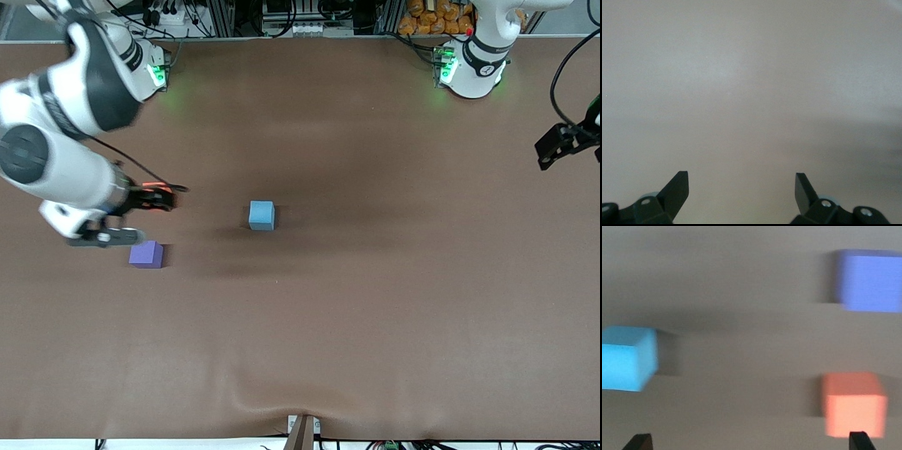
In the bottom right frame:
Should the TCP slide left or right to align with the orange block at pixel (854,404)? right
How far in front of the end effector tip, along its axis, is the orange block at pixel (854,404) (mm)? 227 mm
